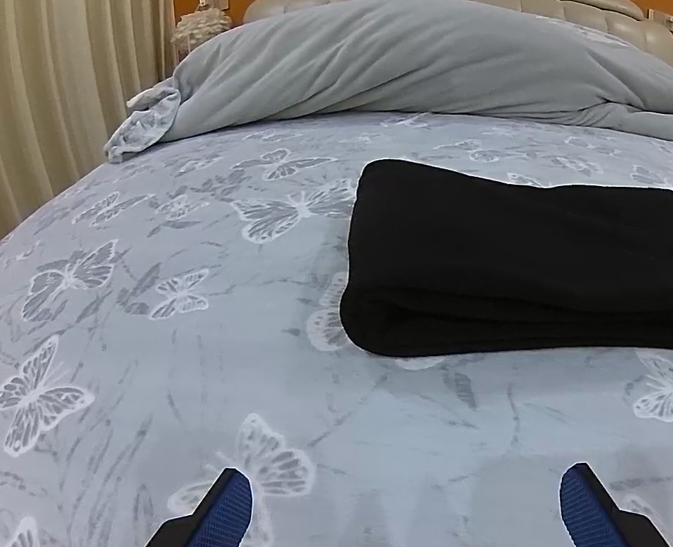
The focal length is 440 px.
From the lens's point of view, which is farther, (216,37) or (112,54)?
(112,54)

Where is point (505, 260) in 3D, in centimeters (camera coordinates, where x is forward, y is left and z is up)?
(24.4, -9.8, 1.0)

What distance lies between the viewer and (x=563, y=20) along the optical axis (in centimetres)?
135.8

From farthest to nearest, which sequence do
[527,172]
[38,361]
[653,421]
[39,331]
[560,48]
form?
[560,48] > [527,172] > [39,331] > [38,361] > [653,421]

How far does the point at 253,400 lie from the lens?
240mm

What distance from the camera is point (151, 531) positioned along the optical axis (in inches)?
6.75

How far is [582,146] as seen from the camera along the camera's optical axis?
2.240ft

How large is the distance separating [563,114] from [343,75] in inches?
18.68

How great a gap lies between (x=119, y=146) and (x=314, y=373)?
2.657 ft

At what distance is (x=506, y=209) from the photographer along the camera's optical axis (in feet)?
0.994

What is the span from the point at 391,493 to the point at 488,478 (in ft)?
0.153

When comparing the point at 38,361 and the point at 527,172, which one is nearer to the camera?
the point at 38,361

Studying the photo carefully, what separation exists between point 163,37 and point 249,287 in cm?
220.4

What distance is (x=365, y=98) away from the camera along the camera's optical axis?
2.884 feet

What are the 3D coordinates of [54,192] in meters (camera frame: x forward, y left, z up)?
(1.383, 1.062, 0.350)

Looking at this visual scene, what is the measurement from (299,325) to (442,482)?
0.148 metres

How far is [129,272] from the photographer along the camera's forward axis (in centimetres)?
39.6

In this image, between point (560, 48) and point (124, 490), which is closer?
point (124, 490)

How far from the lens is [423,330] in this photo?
25.1 centimetres

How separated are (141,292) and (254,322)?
128mm

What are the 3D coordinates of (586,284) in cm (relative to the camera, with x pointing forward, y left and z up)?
(22.4, -14.2, -0.2)

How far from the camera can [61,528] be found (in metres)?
0.171

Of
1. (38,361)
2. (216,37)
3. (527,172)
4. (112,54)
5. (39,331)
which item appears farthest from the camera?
(112,54)
